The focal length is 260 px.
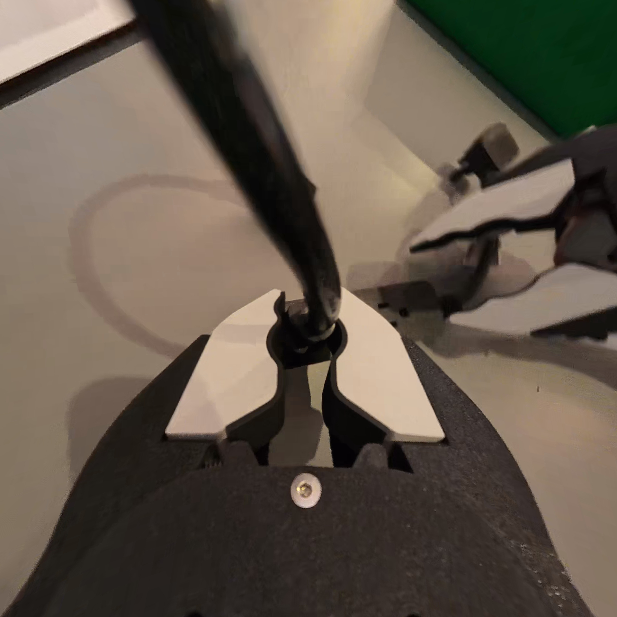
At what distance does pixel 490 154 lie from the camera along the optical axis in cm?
21.5

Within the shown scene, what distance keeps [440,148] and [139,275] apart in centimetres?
28.6

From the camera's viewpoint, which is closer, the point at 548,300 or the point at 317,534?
the point at 317,534

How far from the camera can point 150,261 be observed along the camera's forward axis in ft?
0.53

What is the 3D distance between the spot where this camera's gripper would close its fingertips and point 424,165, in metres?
0.19

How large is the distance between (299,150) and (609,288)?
8.30 inches

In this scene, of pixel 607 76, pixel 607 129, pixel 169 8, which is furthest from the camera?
pixel 607 76

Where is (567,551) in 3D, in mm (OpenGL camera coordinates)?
(182, -170, -182)

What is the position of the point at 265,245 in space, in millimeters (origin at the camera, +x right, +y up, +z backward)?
(-30, 44, -182)

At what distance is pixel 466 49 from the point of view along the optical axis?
0.30m

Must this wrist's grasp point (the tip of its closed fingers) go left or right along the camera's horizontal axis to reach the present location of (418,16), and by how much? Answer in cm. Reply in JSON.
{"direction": "right", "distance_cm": 12.8}

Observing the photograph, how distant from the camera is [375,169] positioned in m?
0.23

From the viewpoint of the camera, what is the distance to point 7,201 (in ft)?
0.49

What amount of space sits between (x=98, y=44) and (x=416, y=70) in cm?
28.6

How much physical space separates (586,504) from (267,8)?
49.5cm

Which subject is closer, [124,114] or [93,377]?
[93,377]

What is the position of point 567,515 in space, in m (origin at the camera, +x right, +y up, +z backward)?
(0.189, -0.151, -0.188)

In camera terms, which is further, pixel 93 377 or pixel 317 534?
pixel 93 377

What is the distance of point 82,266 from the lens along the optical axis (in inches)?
5.91

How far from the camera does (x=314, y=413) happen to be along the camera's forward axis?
0.534ft

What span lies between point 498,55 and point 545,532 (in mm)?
435

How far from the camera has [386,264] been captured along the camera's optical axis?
20.4 cm

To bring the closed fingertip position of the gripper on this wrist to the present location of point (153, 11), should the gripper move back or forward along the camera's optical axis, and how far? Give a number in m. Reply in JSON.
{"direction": "back", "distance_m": 0.114}

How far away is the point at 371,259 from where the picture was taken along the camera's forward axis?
202 millimetres

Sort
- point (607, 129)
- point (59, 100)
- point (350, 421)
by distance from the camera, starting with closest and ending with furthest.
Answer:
point (350, 421) → point (607, 129) → point (59, 100)

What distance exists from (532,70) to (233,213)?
1.195 ft

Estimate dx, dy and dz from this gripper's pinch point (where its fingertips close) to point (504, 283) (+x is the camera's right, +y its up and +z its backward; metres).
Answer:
(0.175, 0.014, -0.086)
